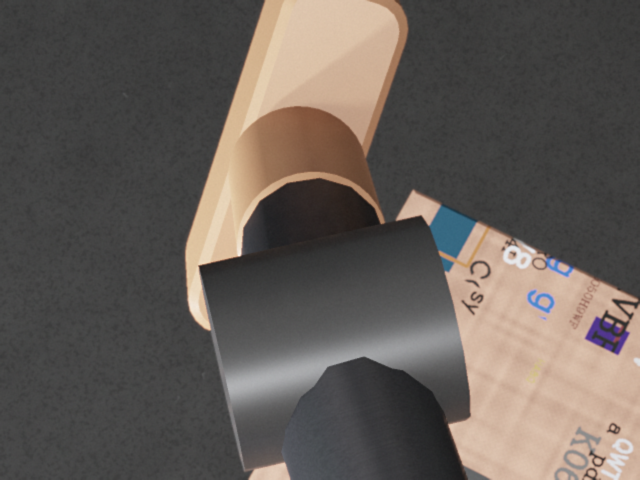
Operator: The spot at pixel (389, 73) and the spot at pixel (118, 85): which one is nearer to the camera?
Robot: Looks like the spot at pixel (389, 73).
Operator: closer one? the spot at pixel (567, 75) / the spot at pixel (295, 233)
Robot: The spot at pixel (295, 233) is in front.
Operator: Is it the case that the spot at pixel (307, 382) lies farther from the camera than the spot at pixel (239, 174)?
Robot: No.
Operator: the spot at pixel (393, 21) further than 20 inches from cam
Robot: Yes.
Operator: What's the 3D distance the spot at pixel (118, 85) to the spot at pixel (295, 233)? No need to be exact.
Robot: They're about 50 inches apart.
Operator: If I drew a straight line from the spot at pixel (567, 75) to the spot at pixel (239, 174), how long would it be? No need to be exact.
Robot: Close to 48 inches.
